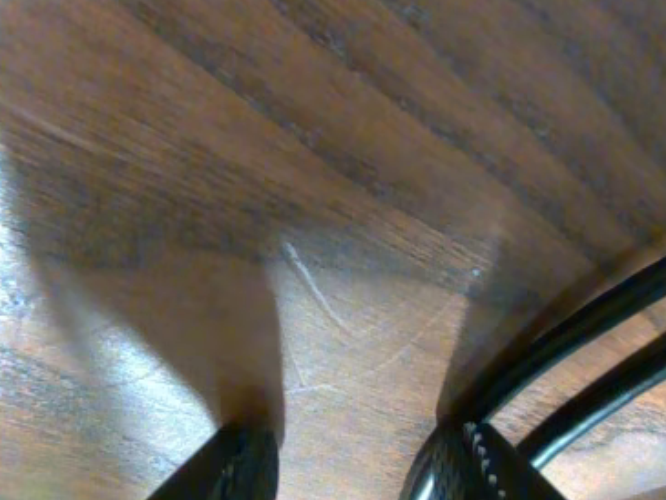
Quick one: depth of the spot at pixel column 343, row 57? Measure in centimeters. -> 6.2
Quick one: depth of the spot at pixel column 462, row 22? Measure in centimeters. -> 6.1
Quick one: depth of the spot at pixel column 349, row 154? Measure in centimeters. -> 6.9
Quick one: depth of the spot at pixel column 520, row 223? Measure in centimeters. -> 7.7
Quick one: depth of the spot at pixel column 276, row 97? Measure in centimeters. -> 6.4
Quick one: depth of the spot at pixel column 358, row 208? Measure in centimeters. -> 7.3
